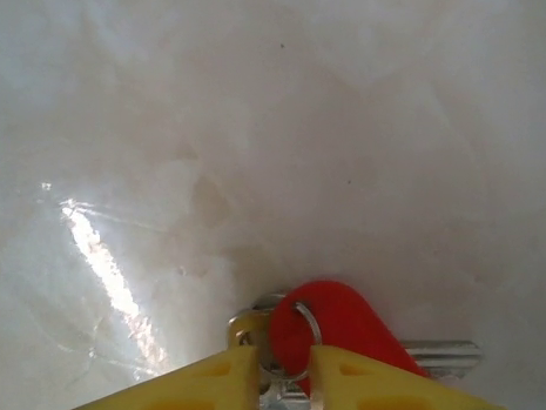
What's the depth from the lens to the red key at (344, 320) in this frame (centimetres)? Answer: 9.3 centimeters
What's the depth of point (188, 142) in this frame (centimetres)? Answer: 9.5 centimeters
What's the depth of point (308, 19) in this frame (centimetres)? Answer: 8.9 centimeters
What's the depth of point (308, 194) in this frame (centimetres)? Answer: 9.4 centimeters
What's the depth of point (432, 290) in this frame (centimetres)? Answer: 9.5 centimeters
